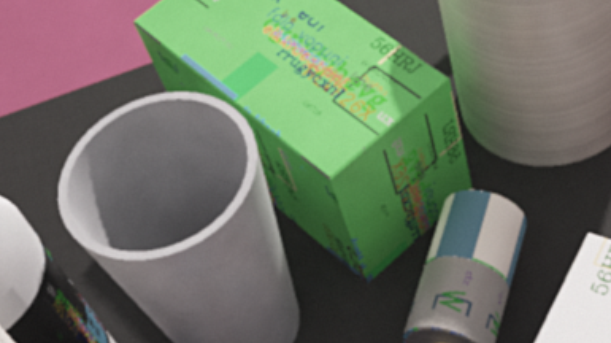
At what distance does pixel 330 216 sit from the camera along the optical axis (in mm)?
473

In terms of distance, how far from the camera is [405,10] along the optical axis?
0.58 metres

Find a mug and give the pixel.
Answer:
(541, 16)

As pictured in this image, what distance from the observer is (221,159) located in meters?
0.46

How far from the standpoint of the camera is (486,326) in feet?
1.46

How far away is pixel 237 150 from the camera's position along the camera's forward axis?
0.44 metres

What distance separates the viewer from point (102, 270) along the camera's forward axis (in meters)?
0.53

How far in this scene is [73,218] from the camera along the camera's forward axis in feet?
1.37

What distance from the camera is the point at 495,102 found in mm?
489

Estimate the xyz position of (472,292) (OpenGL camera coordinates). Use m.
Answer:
(0.060, -0.044, -0.448)
